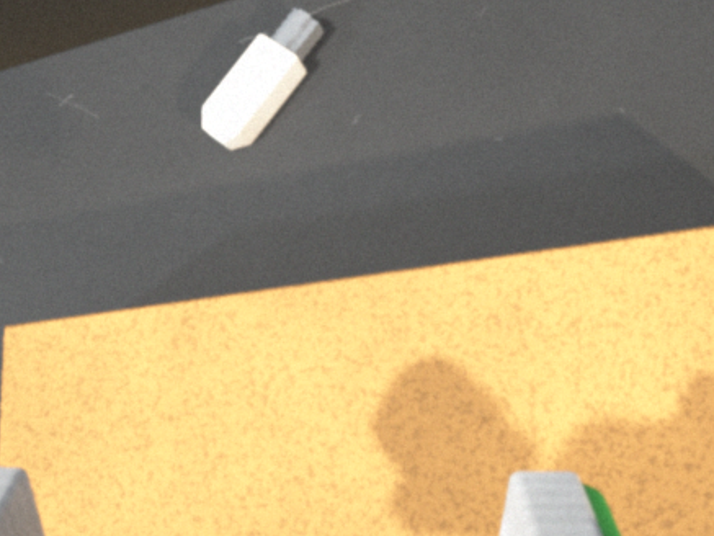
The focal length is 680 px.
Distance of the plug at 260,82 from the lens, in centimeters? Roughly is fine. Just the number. 24
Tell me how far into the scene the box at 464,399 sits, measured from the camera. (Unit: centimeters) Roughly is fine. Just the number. 17
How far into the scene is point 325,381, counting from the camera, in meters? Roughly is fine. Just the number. 0.18
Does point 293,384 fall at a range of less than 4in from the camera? No.
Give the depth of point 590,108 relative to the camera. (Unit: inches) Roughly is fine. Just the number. 9
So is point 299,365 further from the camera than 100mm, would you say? Yes.
